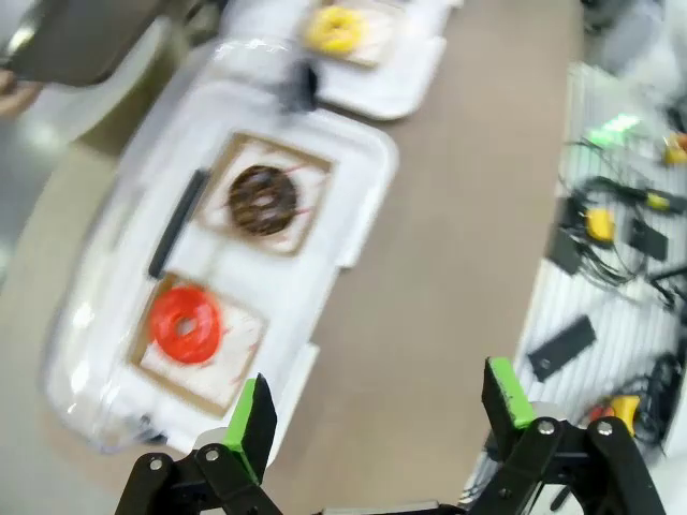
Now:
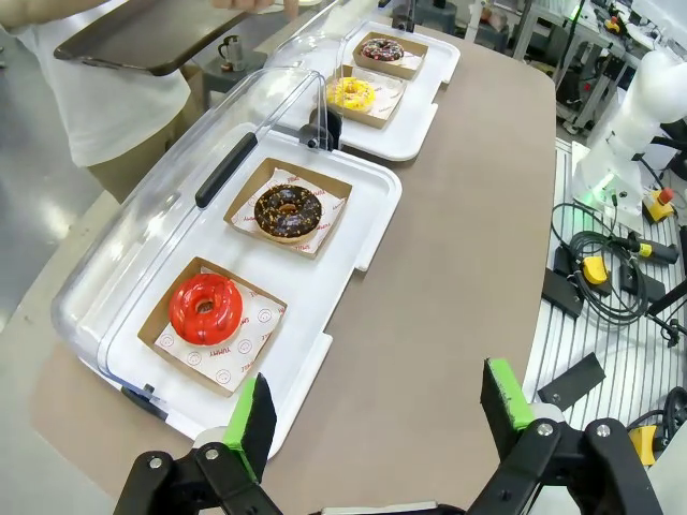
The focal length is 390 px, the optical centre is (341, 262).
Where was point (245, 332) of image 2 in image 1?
[228, 343]
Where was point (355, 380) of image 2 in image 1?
[345, 383]
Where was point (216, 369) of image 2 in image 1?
[204, 385]
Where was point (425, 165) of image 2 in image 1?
[421, 119]
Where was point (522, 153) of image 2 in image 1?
[533, 99]
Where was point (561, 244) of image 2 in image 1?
[565, 191]
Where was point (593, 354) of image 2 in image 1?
[586, 315]
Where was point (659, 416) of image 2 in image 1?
[645, 382]
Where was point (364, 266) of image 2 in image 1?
[350, 263]
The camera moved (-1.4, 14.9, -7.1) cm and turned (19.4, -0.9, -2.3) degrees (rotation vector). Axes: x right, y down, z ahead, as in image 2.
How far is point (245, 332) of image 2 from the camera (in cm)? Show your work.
In image 1: (228, 343)
Lens distortion: small
With the camera's turn undone = (228, 343) rotated by (-19.4, 0.9, 2.3) degrees = (213, 491)
Shift in y = 491 - 332 = 159 px
Pixels from centre = 491 - 262 = 229 px
Depth = (focal length × move down - pixels from centre × move ahead) / shift = (390 × 14.9 - 229 × (-7.1)) / 159 = (5811 - (-1625.9)) / 159 = 7436.9 / 159 = 46.8 cm
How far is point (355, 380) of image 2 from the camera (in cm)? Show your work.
In image 1: (345, 383)
Lens distortion: small
With the camera's turn undone = (345, 383) rotated by (-19.4, 0.9, 2.3) degrees = (344, 552)
Shift in y = 552 - 380 = 172 px
Pixels from centre = 552 - 262 = 290 px
Depth = (focal length × move down - pixels from centre × move ahead) / shift = (390 × 14.9 - 290 × (-7.1)) / 172 = (5811 - (-2059)) / 172 = 7870 / 172 = 45.8 cm
